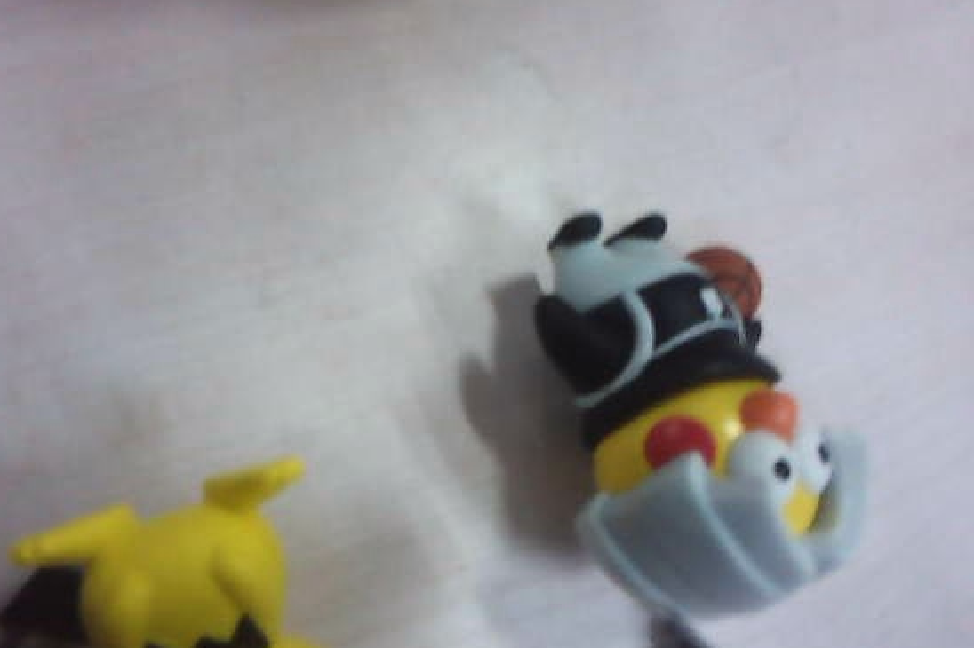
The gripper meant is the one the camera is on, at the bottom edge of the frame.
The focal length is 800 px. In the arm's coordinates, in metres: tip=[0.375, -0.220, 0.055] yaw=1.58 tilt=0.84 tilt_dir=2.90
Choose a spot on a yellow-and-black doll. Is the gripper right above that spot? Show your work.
Yellow-and-black doll: pixel (201, 629)
Where the gripper would land: (341, 644)
Offset right in the picture ≈ -0.016 m
Offset up in the picture ≈ 0.002 m
Picture right, in the arm's axes = (cos(yaw), sin(yaw)) = (cos(1.58), sin(1.58)) = (-0.009, 1.000)
Picture up, in the arm's axes = (-sin(yaw), cos(yaw)) = (-1.000, -0.009)
Move = offset right × picture right + offset up × picture up = -0.016 × (-0.009, 1.000) + 0.002 × (-1.000, -0.009) = (-0.002, -0.016) m
Target = tip + move = (0.375, -0.220) + (-0.002, -0.016) = (0.373, -0.236) m
Distance to move = √((-0.002)² + (-0.016)²) = 0.016 m
Lined up (within 0.02 m)? 0.016 < 0.02, so yes
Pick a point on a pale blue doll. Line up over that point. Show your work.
Pale blue doll: pixel (690, 428)
Where the gripper would land: (341, 644)
Offset right in the picture ≈ 0.042 m
Offset up in the picture ≈ 0.027 m
Picture right, in the arm's axes = (cos(yaw), sin(yaw)) = (cos(1.58), sin(1.58)) = (-0.009, 1.000)
Picture up, in the arm's axes = (-sin(yaw), cos(yaw)) = (-1.000, -0.009)
Move = offset right × picture right + offset up × picture up = 0.042 × (-0.009, 1.000) + 0.027 × (-1.000, -0.009) = (-0.027, 0.042) m
Target = tip + move = (0.375, -0.220) + (-0.027, 0.042) = (0.348, -0.178) m
Distance to move = √((-0.027)² + 0.042²) = 0.050 m
Lined up before moving (within 0.02 m)? 0.050 ≥ 0.02, so no
